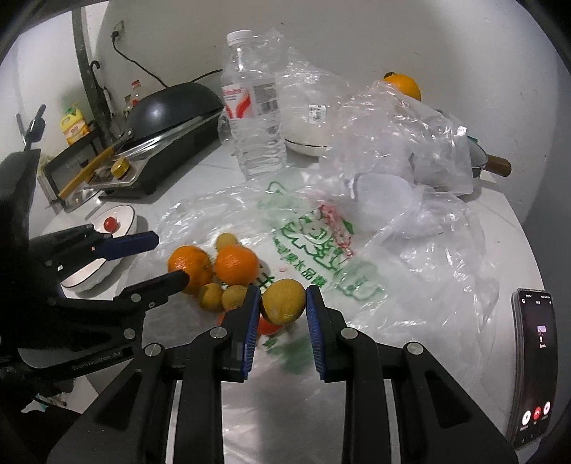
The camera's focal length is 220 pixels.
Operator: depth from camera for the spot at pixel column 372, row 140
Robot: It's about 17.3 cm away.
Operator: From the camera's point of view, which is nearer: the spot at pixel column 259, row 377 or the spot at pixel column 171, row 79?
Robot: The spot at pixel column 259, row 377 is closer to the camera.
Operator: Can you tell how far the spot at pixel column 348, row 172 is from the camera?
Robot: It's roughly 18.3 cm from the lens.
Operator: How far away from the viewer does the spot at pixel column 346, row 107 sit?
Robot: Roughly 18.8 cm.
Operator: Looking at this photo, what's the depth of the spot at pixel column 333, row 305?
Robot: Depth: 16.8 cm.
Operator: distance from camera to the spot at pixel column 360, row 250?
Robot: Around 18.2 cm.
